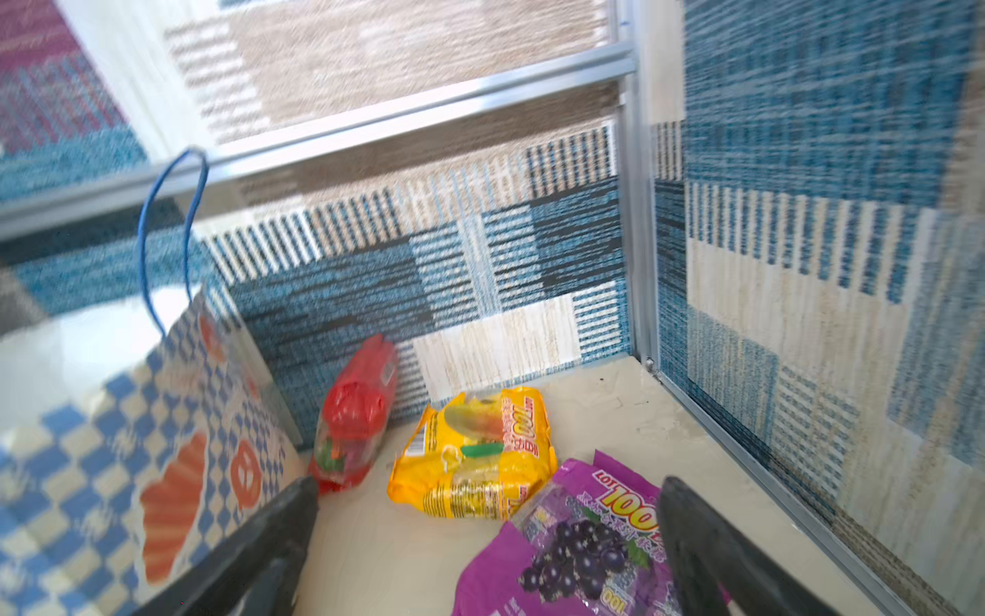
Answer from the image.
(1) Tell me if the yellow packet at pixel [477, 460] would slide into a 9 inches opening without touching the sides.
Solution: Yes
